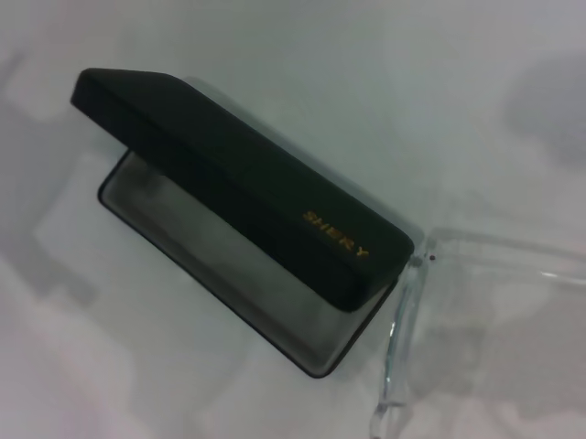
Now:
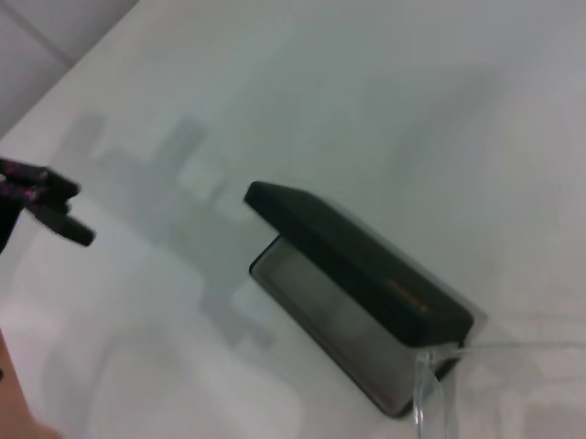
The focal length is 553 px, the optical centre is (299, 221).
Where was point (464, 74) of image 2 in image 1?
out of view
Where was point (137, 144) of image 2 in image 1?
out of view
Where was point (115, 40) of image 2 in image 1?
out of view
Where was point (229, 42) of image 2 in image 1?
out of view
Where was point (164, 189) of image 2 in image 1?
out of view
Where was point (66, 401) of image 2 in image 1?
out of view
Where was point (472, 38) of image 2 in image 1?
out of view
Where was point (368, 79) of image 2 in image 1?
out of view
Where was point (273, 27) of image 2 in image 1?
out of view
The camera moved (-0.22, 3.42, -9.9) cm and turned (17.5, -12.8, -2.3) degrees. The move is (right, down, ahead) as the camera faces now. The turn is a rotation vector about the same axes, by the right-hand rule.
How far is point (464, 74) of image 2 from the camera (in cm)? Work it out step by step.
In image 1: out of view, so can't triangulate
Estimated depth ≈ 44.1 cm
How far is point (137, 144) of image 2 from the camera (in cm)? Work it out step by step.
In image 1: out of view, so can't triangulate
Estimated depth ≈ 57.8 cm
